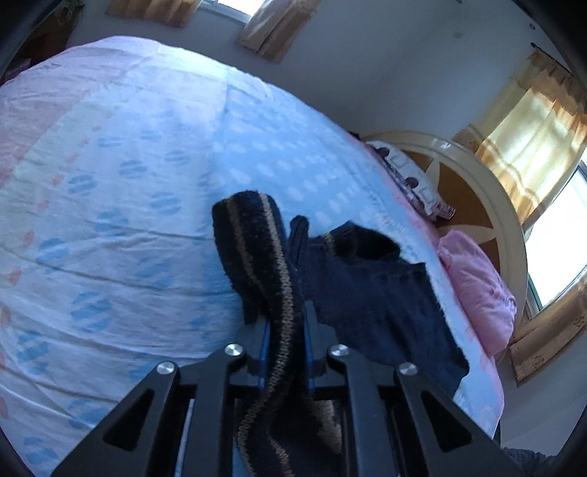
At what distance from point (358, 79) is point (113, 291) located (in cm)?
237.5

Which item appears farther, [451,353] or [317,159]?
[317,159]

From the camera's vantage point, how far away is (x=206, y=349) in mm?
131

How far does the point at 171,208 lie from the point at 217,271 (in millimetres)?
71

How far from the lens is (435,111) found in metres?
1.176

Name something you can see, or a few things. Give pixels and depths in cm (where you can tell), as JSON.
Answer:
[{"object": "pink pillow", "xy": [477, 290]}, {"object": "patterned pillow", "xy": [407, 180], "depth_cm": 99.9}, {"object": "bed sheet", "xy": [110, 184], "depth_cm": 14.7}, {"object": "round cream headboard", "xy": [488, 198]}, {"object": "small navy knitted sweater", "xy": [371, 294], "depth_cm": 23.3}, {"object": "striped hem", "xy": [264, 250], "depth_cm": 12.0}]

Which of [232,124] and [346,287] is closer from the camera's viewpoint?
[346,287]

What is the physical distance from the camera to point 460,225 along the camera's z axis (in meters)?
1.016

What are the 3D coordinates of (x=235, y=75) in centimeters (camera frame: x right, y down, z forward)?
(-18.9, -66.3, 64.1)

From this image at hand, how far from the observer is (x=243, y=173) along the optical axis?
0.898 ft

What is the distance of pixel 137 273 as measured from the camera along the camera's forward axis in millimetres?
130

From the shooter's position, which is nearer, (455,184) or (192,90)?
(192,90)

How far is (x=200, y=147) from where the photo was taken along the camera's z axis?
0.253 m

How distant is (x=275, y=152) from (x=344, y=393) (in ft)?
1.247

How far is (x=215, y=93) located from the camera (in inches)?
15.50

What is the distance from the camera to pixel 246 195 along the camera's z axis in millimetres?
131

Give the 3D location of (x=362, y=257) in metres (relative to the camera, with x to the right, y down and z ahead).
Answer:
(0.101, 0.009, 0.284)

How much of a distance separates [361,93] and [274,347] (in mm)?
2412
